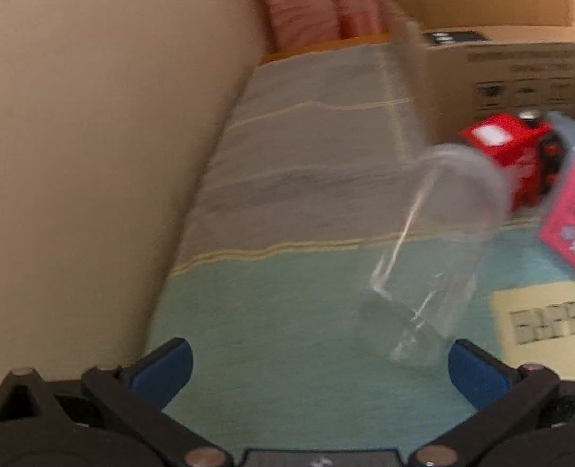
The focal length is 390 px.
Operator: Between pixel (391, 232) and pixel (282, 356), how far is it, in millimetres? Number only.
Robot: 88
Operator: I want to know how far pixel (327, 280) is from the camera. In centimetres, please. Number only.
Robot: 19.5
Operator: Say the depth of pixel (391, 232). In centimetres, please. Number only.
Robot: 20.6
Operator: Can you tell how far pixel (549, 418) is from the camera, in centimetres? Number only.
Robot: 7.4
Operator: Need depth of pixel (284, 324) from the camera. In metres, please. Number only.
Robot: 0.184
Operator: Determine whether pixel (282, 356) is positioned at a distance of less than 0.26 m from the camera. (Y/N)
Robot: Y
